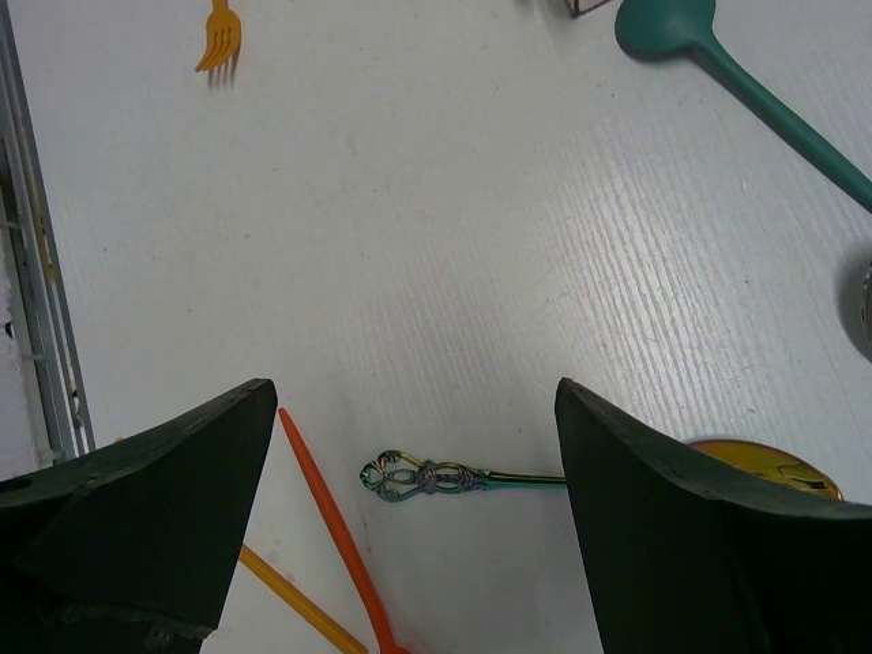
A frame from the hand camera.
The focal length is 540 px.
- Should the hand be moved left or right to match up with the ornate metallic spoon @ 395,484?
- left
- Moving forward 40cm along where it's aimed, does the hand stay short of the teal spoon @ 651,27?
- nope
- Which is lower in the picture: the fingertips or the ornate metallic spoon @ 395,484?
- the ornate metallic spoon @ 395,484
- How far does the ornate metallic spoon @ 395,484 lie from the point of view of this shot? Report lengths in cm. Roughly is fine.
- 27cm
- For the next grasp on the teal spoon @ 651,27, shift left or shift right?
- right
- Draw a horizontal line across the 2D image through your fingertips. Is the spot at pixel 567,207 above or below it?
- above
